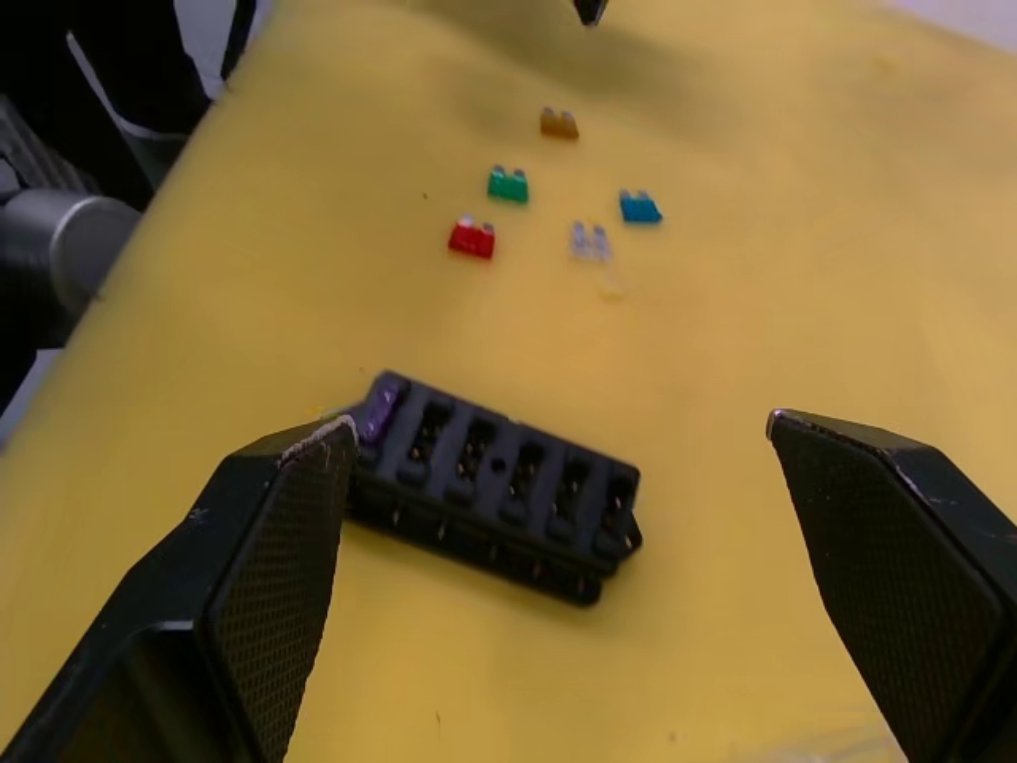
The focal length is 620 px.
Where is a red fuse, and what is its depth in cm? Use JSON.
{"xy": [471, 239], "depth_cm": 24.7}
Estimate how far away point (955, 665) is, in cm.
6.2
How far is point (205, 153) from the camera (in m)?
0.240
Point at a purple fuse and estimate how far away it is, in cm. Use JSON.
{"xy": [383, 406], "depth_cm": 18.5}
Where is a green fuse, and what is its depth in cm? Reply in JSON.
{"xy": [502, 186], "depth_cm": 26.3}
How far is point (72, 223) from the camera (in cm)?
34.3
